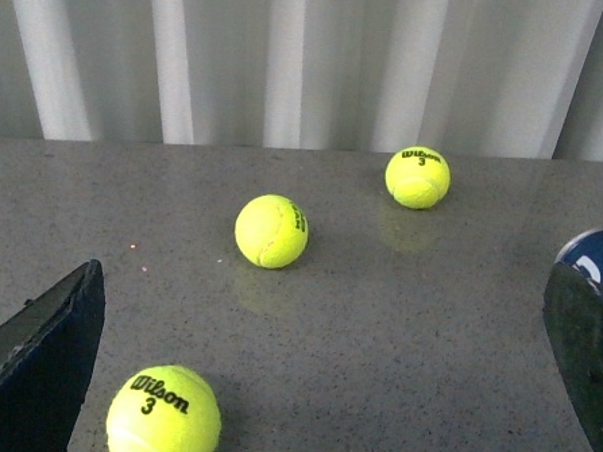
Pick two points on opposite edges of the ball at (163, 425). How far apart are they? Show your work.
Physical span ≈ 6.9 cm
Opposite edges: (105, 425), (221, 425)
Apparent span = 221 - 105 = 116 px
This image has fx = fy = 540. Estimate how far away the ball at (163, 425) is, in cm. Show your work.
Distance = focal length × physical span / apparent span = 540 × 6.9 / 116 = 32.1 cm
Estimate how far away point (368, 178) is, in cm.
66.2
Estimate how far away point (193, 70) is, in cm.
64.5
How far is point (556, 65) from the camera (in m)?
0.648
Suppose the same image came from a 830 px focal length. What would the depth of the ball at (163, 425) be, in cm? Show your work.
Distance = focal length × physical span / apparent span = 830 × 6.9 / 116 = 49.4 cm
